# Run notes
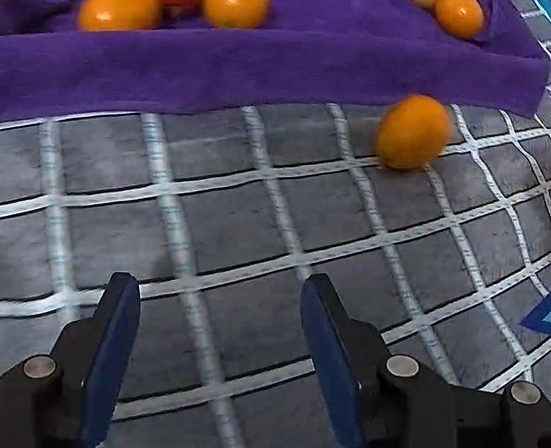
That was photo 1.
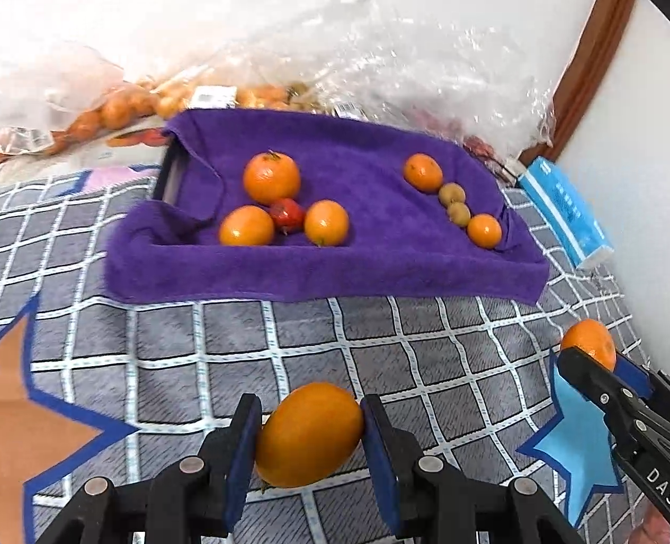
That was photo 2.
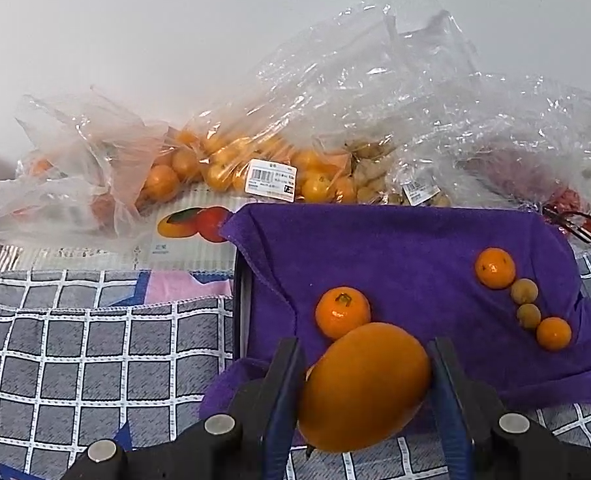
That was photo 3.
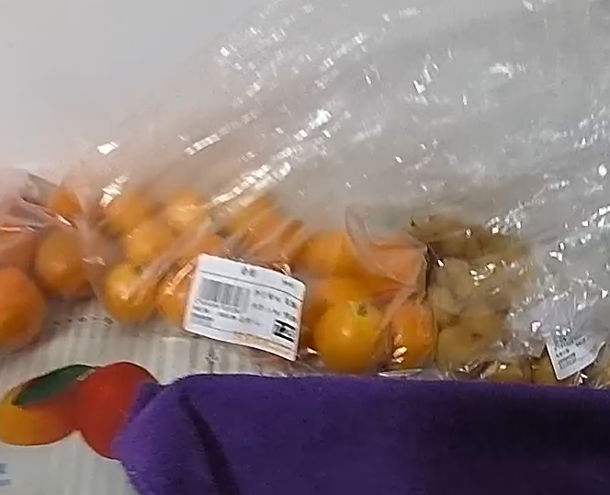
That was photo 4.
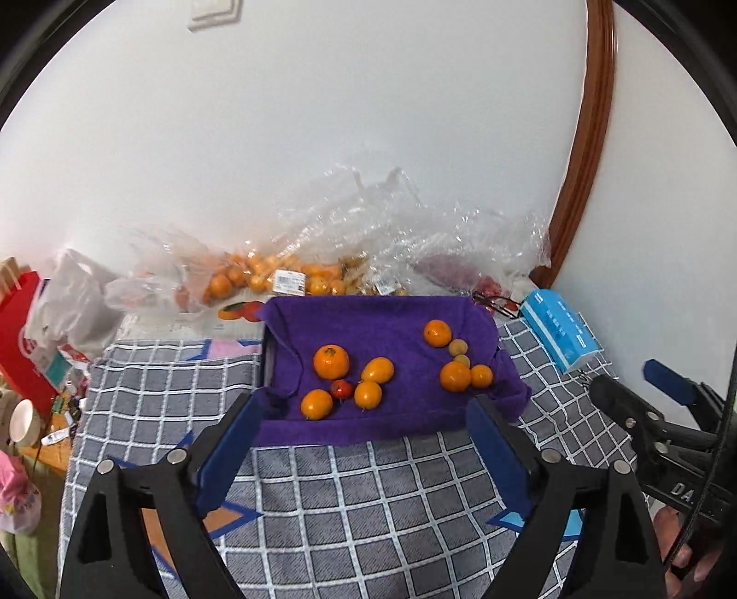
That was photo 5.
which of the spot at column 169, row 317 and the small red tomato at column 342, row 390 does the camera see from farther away the spot at column 169, row 317
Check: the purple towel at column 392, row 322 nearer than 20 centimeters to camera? no
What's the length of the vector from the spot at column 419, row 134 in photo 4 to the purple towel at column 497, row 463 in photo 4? 15 centimeters
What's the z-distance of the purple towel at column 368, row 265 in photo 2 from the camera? 20 centimeters
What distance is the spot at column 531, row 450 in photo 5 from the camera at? 7 centimeters
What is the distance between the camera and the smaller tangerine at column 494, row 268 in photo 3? 34 centimeters
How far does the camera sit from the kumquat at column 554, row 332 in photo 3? 30 centimeters
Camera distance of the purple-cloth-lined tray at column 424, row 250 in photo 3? 39 centimeters
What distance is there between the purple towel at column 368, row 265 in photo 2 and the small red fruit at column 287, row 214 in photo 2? 7 centimeters
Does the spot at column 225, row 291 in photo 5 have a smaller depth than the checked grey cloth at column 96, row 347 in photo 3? no
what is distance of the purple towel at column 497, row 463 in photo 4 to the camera 22 centimeters
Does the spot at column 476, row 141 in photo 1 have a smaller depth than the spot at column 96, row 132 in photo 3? yes
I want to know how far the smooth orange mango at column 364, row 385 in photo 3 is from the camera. 10 centimeters
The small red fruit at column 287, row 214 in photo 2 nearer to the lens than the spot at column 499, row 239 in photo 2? yes
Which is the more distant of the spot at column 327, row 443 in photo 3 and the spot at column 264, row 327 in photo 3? the spot at column 264, row 327 in photo 3
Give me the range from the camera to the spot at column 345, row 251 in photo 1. 17 centimeters
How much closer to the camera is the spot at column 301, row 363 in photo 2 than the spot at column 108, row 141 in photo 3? 14 centimeters
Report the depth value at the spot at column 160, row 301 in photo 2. 17 centimeters
